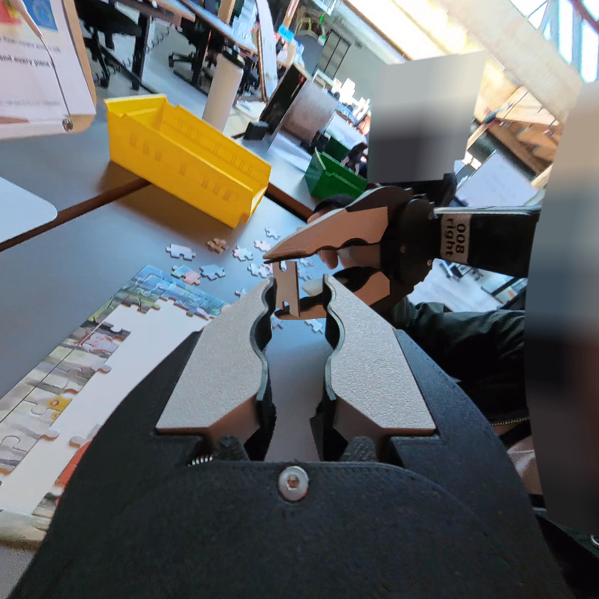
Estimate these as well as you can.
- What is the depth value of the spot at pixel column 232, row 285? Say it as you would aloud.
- Forty-six centimetres
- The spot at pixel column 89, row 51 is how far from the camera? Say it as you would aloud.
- Two hundred forty-six centimetres
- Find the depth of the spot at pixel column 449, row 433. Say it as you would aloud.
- Six centimetres
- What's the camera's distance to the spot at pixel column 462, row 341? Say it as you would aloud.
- Forty-three centimetres
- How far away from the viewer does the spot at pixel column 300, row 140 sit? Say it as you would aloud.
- One hundred forty-six centimetres
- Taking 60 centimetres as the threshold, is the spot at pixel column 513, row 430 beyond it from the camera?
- No
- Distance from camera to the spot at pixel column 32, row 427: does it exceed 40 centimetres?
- No
